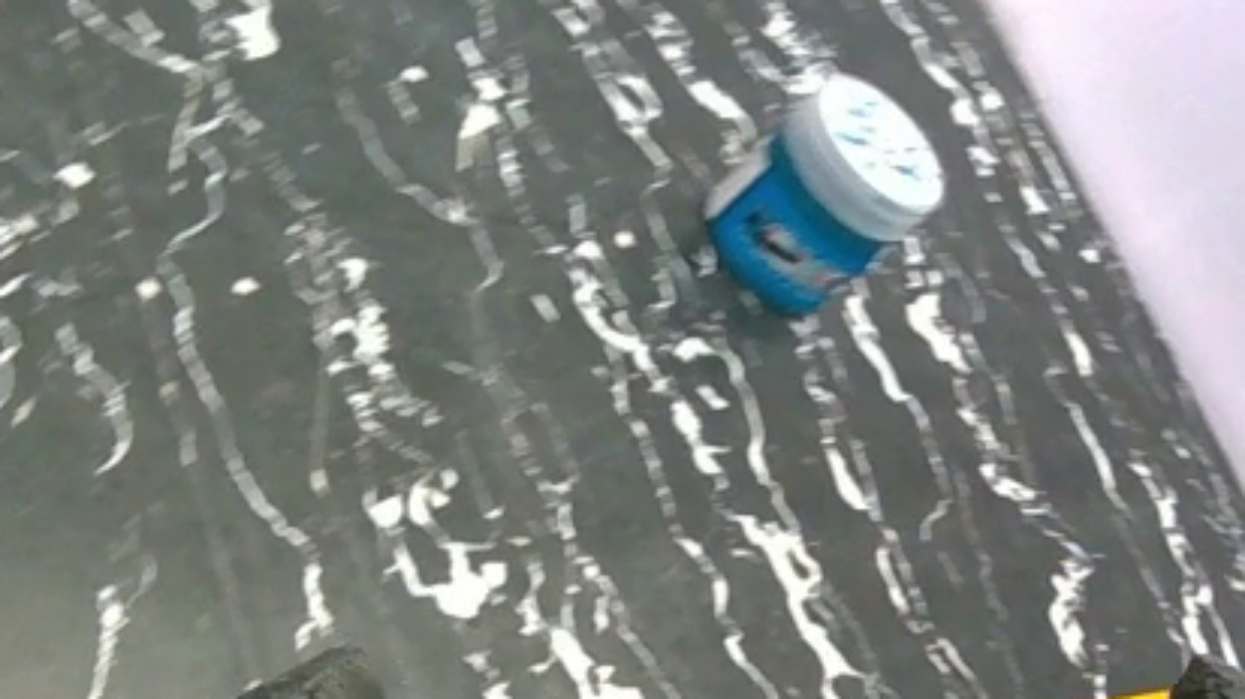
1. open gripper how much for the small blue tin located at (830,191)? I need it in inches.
~2.4 in
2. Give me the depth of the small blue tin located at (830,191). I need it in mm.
~478 mm
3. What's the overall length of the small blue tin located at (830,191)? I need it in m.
~0.091 m
